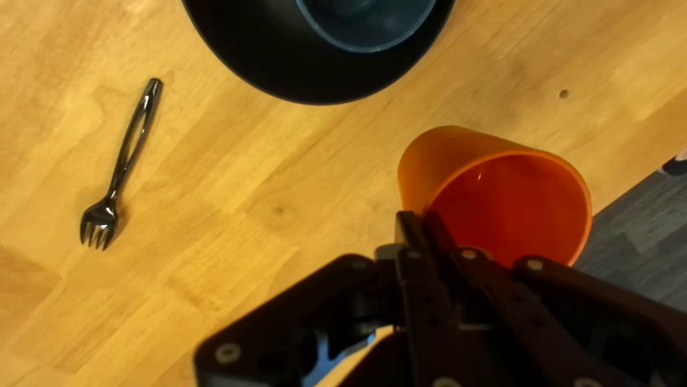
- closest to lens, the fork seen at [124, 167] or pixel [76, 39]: Pixel [76, 39].
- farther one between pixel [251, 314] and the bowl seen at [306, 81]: The bowl seen at [306, 81].
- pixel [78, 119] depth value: 0.314 metres.
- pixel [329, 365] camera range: 0.110 metres.
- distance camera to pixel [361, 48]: 0.214 metres.
